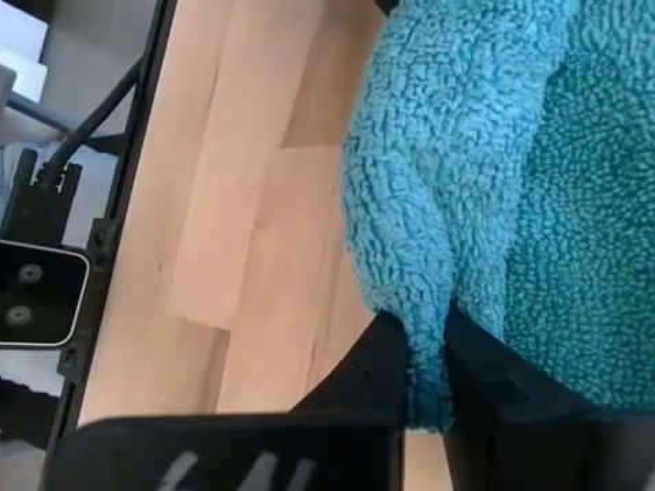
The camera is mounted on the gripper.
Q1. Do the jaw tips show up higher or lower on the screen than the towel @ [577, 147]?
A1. lower

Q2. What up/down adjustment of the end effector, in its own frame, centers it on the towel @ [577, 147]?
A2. up: 0.041 m

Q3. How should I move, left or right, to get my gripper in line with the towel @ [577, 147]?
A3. right

